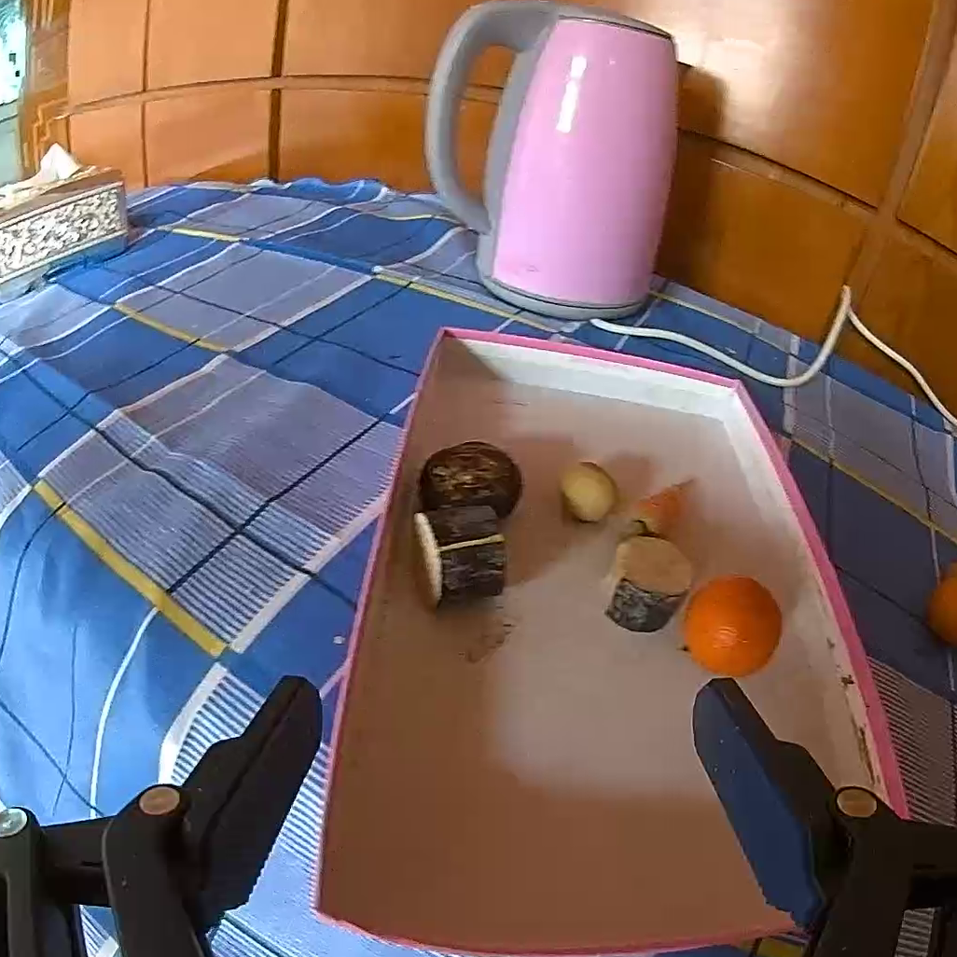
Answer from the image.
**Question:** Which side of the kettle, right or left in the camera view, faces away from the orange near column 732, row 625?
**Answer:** Left

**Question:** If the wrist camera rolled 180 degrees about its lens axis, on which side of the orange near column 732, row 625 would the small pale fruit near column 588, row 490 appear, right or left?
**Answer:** Right

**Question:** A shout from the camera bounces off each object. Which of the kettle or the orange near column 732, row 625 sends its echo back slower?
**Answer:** The kettle

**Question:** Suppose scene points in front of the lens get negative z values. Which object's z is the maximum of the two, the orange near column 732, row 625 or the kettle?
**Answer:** The orange

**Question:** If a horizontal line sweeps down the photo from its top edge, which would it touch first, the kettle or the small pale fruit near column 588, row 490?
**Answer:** The kettle

